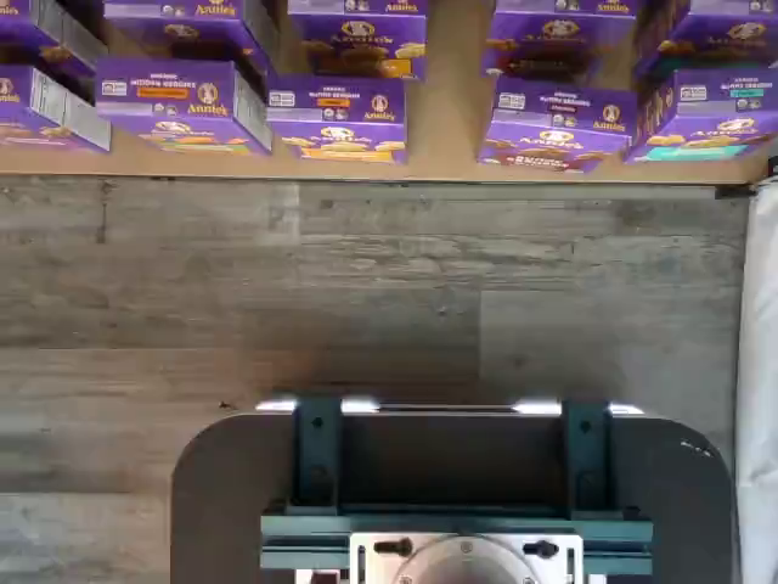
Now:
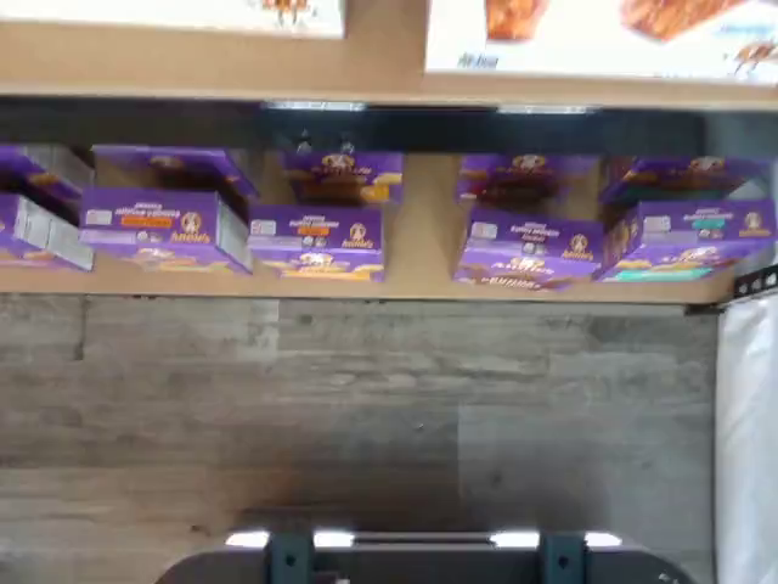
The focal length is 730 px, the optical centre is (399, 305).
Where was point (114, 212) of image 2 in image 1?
[130, 82]
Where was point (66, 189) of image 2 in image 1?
[79, 66]
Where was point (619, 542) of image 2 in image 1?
[641, 412]
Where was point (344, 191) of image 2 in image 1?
[364, 64]
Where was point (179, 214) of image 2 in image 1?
[195, 85]
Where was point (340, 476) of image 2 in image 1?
[363, 358]
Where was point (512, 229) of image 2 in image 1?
[541, 99]
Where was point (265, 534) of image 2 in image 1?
[291, 404]
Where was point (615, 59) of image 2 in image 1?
out of view
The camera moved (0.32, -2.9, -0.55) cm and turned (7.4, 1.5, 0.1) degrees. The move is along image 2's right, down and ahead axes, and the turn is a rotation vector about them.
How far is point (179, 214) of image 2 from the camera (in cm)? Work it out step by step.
Match in image 1: (195, 85)
Lens distortion: small
Corrected for the turn = (195, 85) rotated by (-7.4, -1.5, -0.1) degrees = (180, 184)
Disparity in y = 184 − 214 = -30 px
Pixels from centre = 184 − 305 = -121 px
Depth = (focal length × move down − pixels from centre × move ahead) / disparity = (730 × (-2.9) − (-121) × (-0.55)) / (-30) = (-2117 − 66.55) / (-30) = -2183.55 / (-30) = 72.8 cm
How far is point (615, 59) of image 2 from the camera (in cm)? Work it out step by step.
Match in image 1: out of view, so can't triangulate
Depth by eye ≈ 27.2 cm
